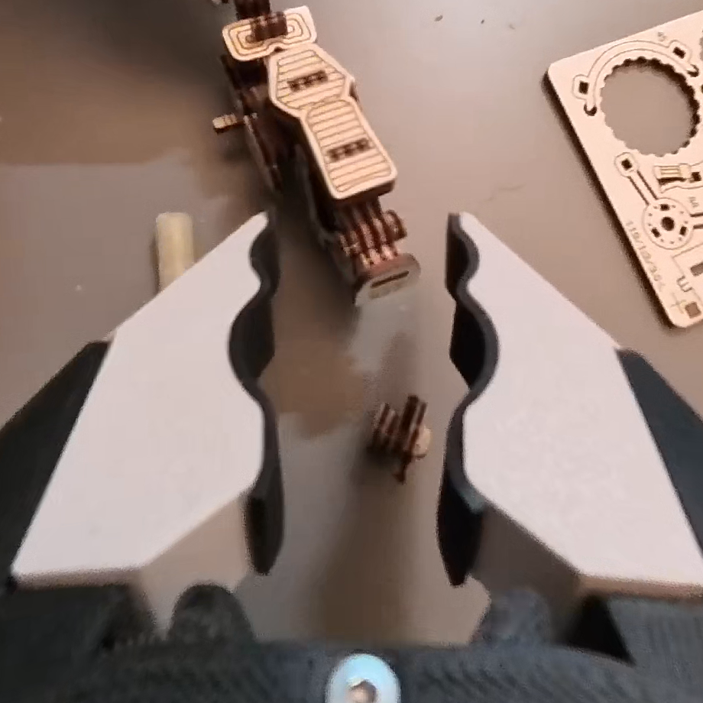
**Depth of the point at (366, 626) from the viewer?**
6.7 in

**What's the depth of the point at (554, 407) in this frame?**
3.3 in

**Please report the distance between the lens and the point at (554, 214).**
7.2 in

